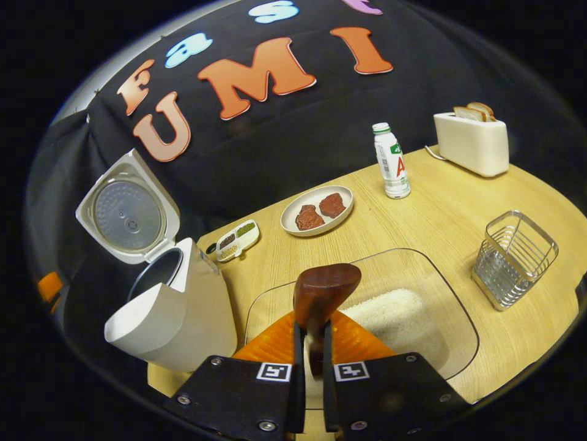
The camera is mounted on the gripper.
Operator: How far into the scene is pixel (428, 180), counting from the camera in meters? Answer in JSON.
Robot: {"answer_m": 0.423}
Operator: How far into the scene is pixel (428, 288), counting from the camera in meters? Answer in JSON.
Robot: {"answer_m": 0.215}
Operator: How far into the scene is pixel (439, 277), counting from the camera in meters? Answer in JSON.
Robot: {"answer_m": 0.220}
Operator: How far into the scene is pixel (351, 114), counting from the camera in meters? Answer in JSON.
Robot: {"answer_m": 0.571}
